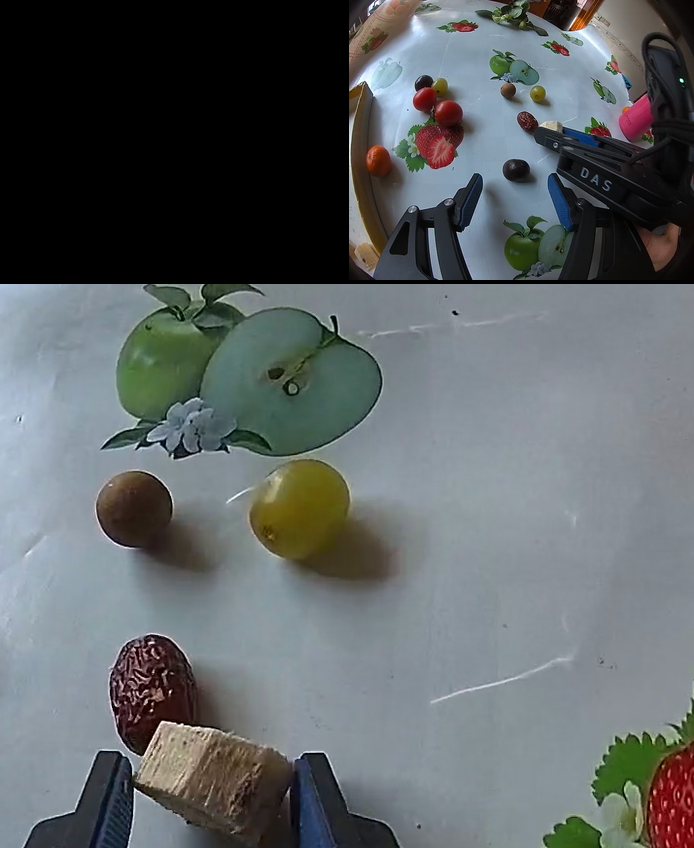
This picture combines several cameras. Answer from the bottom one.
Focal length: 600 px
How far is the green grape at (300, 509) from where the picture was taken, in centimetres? About 14.7 centimetres.
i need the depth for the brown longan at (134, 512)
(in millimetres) About 153 millimetres.
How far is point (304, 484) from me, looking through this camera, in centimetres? About 14.8 centimetres.
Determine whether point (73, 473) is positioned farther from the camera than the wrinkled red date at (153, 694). Yes.
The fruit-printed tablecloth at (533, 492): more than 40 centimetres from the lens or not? No.
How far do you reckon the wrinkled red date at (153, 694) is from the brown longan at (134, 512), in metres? About 0.053 metres.
